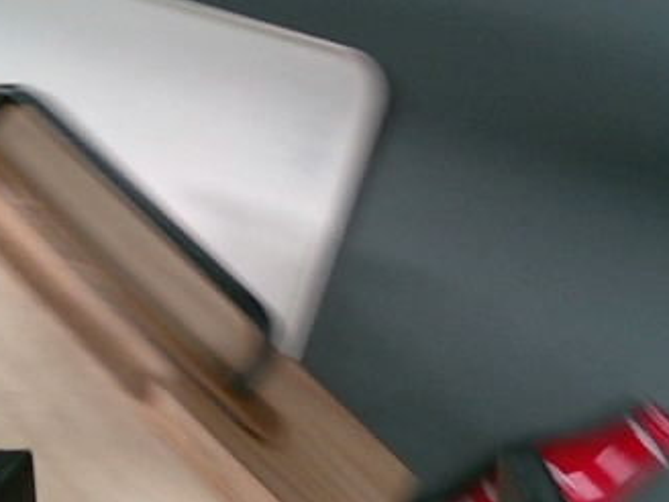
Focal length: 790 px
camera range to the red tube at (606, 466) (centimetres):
49.7
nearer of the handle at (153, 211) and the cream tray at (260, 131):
handle
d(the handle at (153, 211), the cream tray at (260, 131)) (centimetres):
25.9
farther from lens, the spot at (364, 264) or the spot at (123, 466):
spot at (364, 264)
